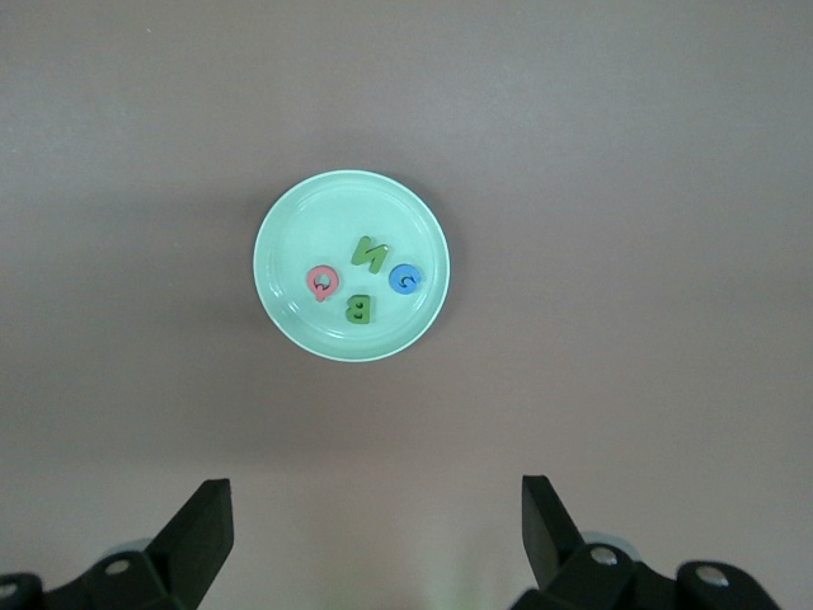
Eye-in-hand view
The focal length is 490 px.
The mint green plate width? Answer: 19.6 centimeters
